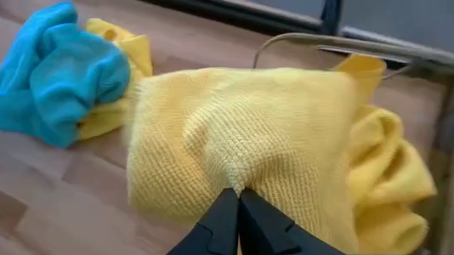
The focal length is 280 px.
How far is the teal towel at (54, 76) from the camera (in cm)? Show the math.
Physical size ≈ 15.4 cm
Opposite edges: (4, 129), (95, 35)
Size in the image = √((95 - 4)² + (129 - 35)²) = 131 px
Distance = focal length × physical size / size in the image = 280 × 15.4 / 131 = 32.9 cm
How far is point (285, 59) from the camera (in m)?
0.345
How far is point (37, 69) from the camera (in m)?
0.317
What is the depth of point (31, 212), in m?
0.328
